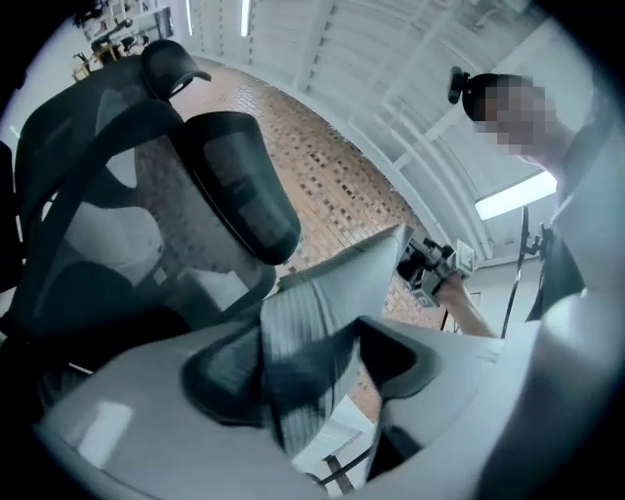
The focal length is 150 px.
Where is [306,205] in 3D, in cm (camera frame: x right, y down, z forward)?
(-3.6, -31.9, 110.0)

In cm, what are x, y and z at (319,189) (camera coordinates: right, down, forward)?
(7.3, -47.2, 116.3)

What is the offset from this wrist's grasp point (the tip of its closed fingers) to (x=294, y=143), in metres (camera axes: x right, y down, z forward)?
(-0.164, -1.042, 1.113)

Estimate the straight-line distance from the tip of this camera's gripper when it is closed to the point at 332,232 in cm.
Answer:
101.9

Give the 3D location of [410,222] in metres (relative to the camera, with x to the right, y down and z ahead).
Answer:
(1.054, -0.265, 1.375)

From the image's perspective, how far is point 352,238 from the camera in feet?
3.730

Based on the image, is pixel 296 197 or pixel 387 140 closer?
pixel 296 197

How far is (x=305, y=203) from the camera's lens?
3.613 ft

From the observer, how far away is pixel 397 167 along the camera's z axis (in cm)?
146.5

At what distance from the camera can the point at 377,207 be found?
4.214 feet

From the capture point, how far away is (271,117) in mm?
1248

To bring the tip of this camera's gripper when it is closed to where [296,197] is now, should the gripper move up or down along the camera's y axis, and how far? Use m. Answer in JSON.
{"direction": "up", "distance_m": 0.434}

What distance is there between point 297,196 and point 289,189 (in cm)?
8.3

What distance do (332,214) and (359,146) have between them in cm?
97.5

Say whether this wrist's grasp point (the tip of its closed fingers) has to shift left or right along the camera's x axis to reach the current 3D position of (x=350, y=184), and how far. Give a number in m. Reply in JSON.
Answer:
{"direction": "right", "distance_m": 0.350}

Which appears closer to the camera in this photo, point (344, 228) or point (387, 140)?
point (344, 228)

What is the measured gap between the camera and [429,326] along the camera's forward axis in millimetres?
1173

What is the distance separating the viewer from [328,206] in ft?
3.762

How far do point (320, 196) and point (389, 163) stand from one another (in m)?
0.899

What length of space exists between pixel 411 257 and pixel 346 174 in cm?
121.3

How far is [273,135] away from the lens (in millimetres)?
1192

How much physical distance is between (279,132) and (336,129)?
2.219ft

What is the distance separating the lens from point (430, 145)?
989 millimetres

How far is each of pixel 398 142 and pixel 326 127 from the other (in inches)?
31.59
